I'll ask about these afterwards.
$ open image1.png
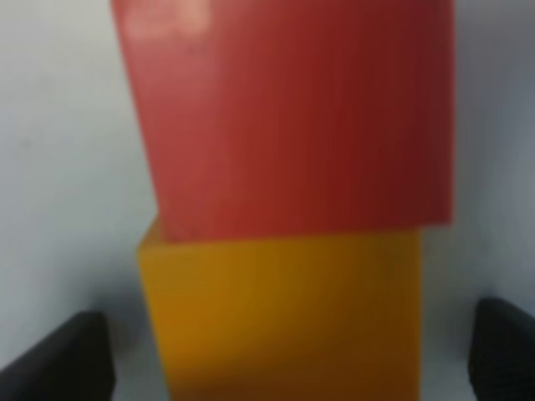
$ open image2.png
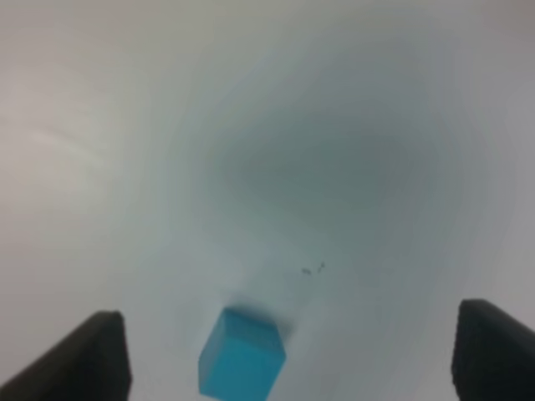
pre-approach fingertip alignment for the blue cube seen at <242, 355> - left 2 cm; down 12 cm
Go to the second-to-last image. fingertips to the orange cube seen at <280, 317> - 3 cm
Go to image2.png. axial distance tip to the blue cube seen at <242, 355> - 14 cm
